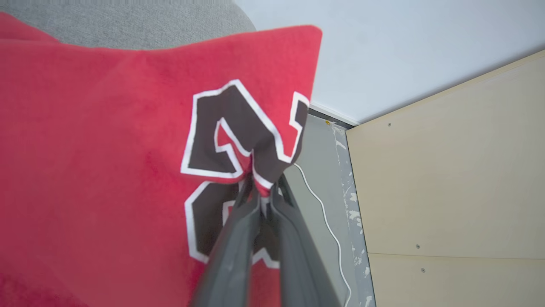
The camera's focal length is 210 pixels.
viewer distance to the light wall at [404, 47] ... 22 inches
distance camera to the floor at [317, 154] ... 34 inches
depth difference (the spot at [365, 88] farther than the spot at [85, 30]) ... 22 inches
